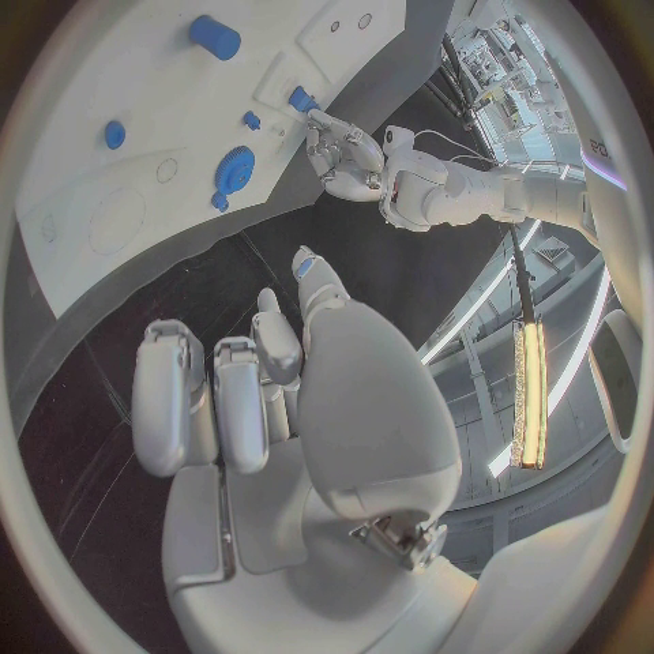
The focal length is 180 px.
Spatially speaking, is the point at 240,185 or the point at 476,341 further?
the point at 476,341

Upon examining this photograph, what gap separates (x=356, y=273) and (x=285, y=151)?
2.797 feet

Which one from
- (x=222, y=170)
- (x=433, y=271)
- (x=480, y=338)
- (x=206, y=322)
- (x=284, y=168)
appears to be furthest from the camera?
(x=480, y=338)

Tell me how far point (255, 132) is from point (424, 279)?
1.20 metres

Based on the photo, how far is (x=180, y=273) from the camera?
57.5 cm

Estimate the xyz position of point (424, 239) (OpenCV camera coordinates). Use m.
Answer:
(0.651, -0.445, 1.001)

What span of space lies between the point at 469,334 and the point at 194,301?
3.31m

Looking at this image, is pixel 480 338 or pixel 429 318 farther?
pixel 480 338

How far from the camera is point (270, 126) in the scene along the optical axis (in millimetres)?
187

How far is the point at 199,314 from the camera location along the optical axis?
0.64m

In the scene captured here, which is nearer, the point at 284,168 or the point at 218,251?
the point at 284,168

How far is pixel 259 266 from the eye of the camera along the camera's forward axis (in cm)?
84.9

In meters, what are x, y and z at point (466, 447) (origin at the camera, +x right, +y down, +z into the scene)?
(2.135, 1.416, 1.969)

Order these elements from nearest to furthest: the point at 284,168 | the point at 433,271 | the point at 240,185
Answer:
the point at 240,185 < the point at 284,168 < the point at 433,271

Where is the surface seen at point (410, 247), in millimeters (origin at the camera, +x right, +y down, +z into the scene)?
(558, -398, 1022)

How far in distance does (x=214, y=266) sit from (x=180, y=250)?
51.4 cm

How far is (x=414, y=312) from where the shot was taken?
3.831ft

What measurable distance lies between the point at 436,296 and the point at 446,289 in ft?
0.29

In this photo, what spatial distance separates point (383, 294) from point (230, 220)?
99.8 centimetres

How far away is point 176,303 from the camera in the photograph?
574mm

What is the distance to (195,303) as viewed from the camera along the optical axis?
2.069ft

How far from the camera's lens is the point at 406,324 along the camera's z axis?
1197mm

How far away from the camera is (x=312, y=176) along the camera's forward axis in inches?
18.55
